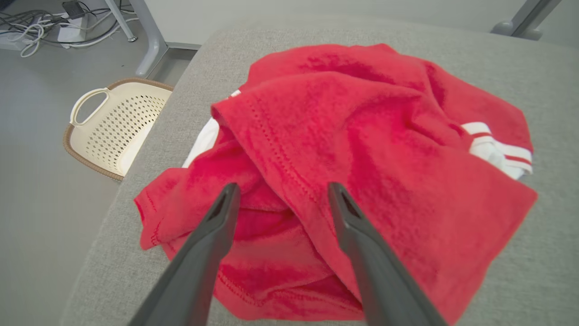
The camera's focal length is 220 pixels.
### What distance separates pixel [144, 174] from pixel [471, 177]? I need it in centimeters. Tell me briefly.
The segment joining pixel [144, 174] and pixel [471, 177] has a length of 22.9 cm.

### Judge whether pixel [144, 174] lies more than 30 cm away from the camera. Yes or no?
no

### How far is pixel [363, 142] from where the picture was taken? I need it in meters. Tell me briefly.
Pixel [363, 142] lies at roughly 0.112 m from the camera.

